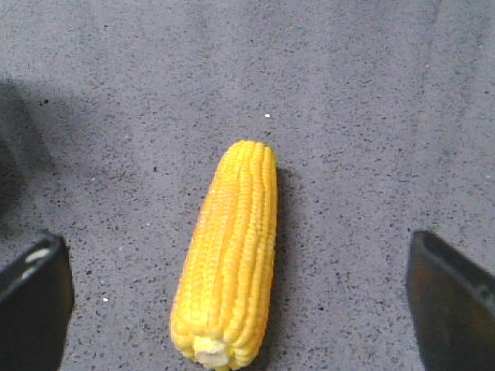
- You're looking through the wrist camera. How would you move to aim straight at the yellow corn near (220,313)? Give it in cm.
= left: 0.9, down: 11.0
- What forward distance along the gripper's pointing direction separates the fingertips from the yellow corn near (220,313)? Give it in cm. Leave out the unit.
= 11.6
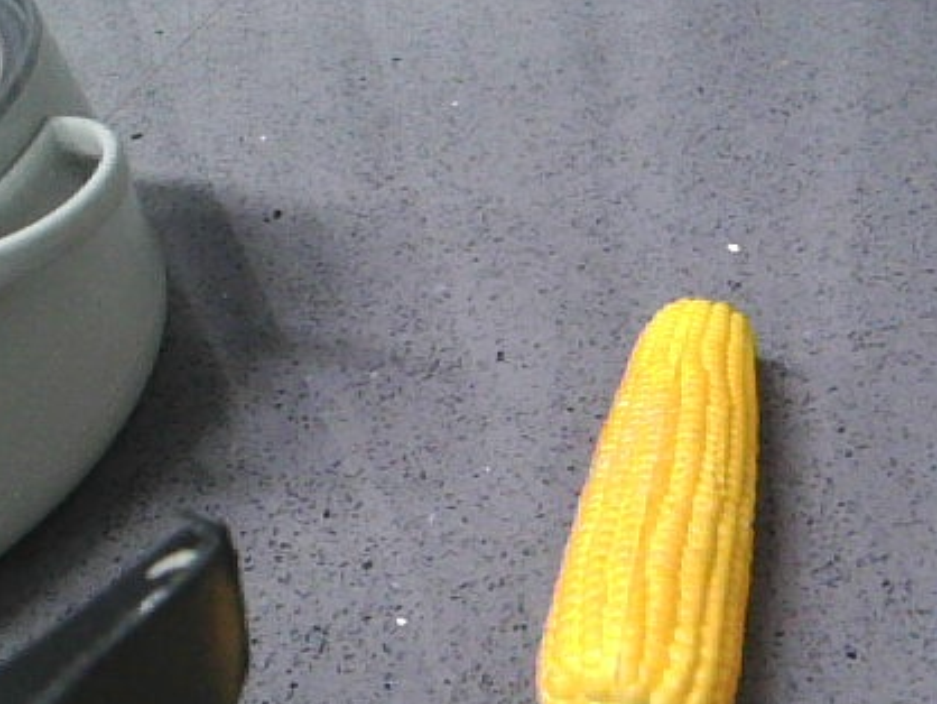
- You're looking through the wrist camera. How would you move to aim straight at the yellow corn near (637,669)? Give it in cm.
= right: 1.1, down: 10.5
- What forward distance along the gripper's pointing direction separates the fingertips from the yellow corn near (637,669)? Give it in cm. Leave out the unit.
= 11.6
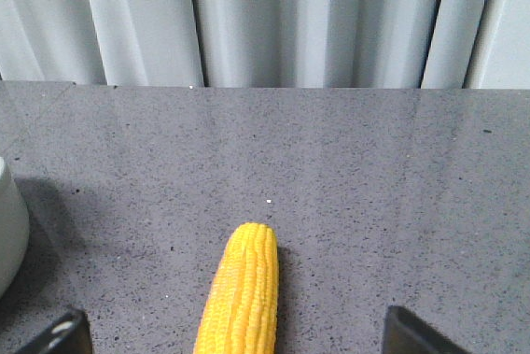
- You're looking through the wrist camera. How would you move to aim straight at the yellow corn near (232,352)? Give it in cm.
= left: 0.2, down: 10.2
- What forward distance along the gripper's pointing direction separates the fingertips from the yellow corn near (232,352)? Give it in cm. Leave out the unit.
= 12.9
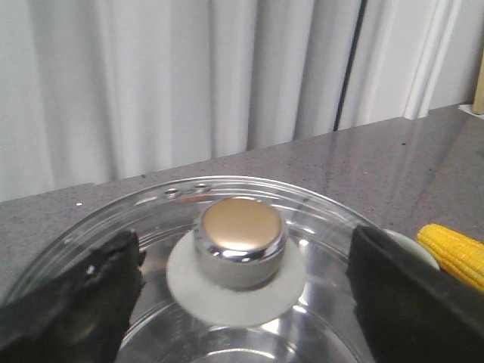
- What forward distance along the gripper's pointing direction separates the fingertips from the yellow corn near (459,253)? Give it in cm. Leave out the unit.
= 24.6
